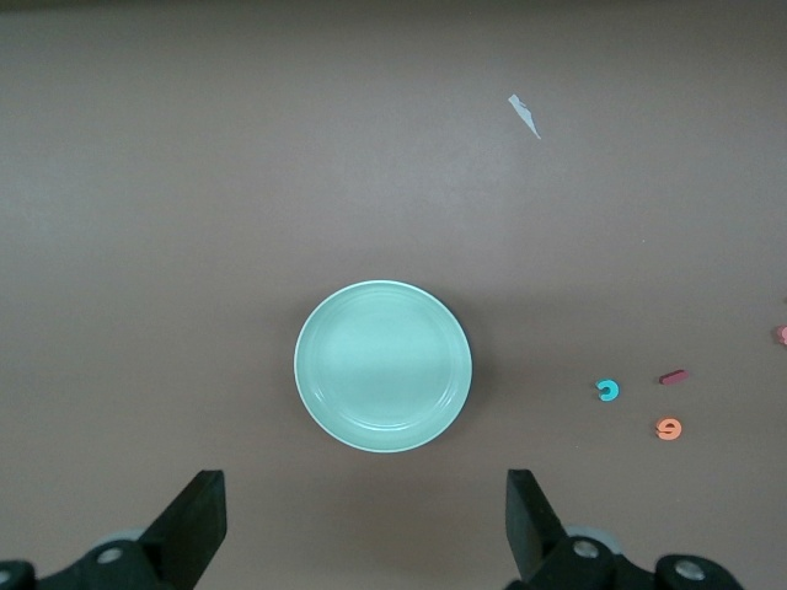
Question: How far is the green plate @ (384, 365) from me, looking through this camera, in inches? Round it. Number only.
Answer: 22

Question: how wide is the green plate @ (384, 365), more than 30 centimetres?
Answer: No.

